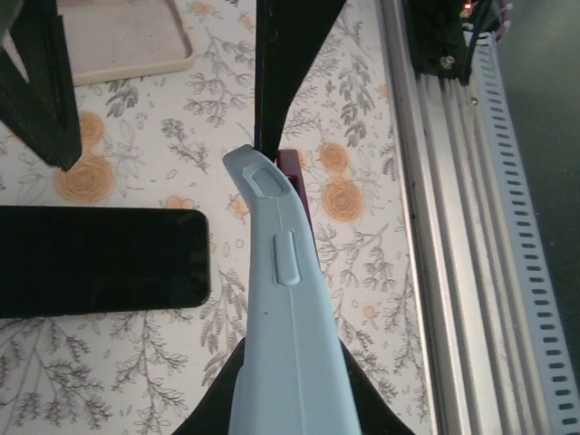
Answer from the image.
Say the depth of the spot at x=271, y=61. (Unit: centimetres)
9.9

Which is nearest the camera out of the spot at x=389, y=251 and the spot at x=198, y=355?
spot at x=198, y=355

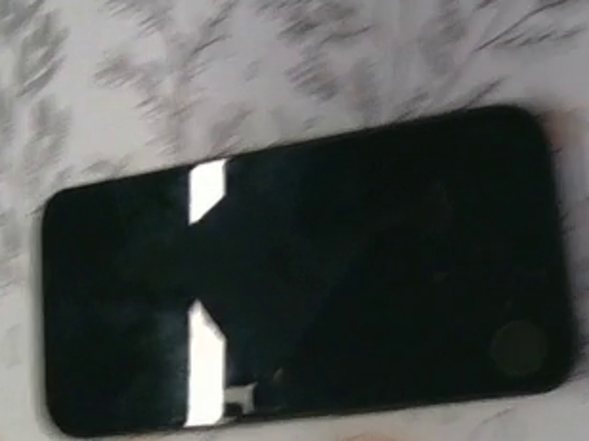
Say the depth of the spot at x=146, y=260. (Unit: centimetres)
23.0

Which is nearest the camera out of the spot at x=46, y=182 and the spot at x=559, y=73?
spot at x=559, y=73

